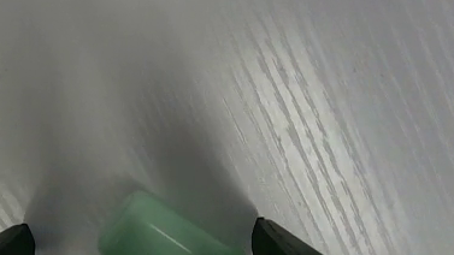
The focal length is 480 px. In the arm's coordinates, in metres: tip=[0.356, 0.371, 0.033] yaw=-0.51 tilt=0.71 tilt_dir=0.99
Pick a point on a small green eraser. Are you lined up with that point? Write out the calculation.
Small green eraser: pixel (147, 241)
Going straight down, the gripper lands at: (142, 231)
Offset right in the picture ~ 0.002 m
Offset up in the picture ~ 0.000 m
Picture right, in the arm's axes = (cos(yaw), sin(yaw)) = (cos(-0.51), sin(-0.51)) = (0.873, -0.488)
Picture up, in the arm's axes = (-sin(yaw), cos(yaw)) = (0.488, 0.873)
Move = offset right * picture right + offset up * picture up = 0.002 * (0.873, -0.488) + 0.000 * (0.488, 0.873) = (0.002, -0.001) m
Goal = tip + move = (0.356, 0.371) + (0.002, -0.001) = (0.358, 0.370) m
Length of the move = sqrt(0.002**2 + (-0.001)**2) = 0.002 m
Lined up (within 0.02 m)? 0.002 < 0.02, so yes
